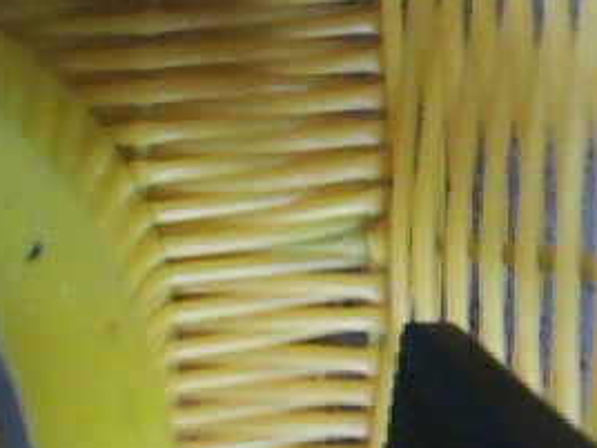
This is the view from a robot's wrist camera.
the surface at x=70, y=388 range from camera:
120 mm
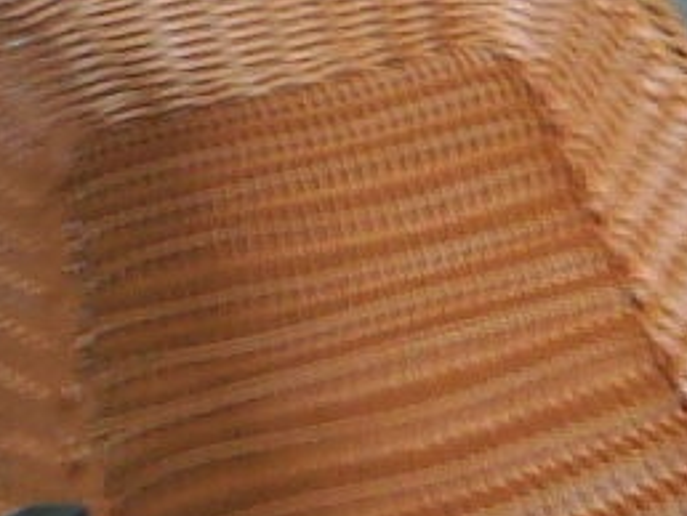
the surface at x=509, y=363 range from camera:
393 mm
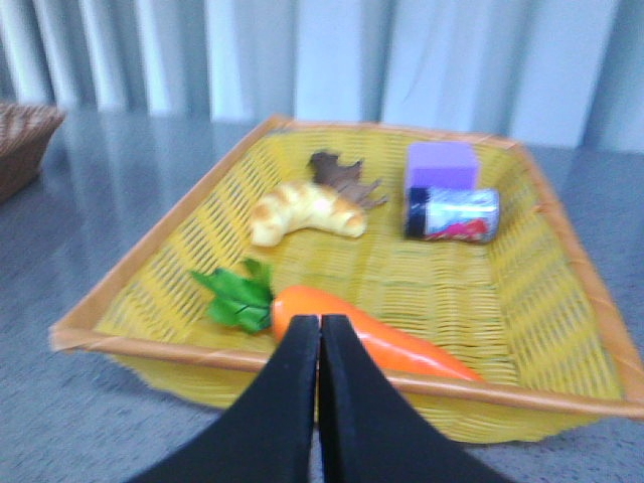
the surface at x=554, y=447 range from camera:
282 mm
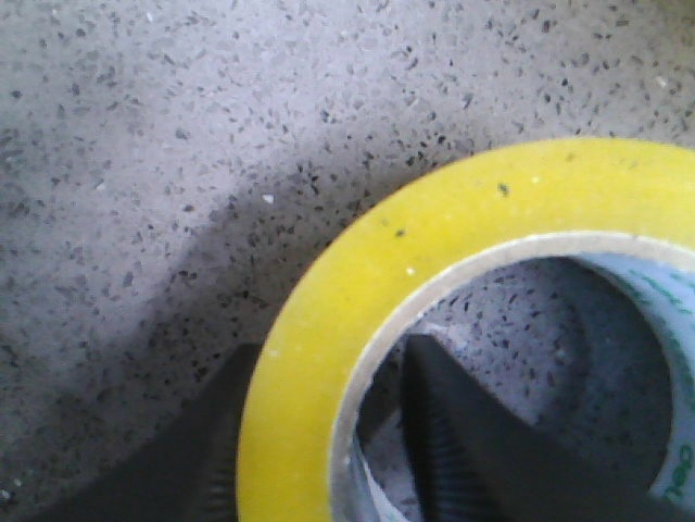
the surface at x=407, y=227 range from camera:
84 mm
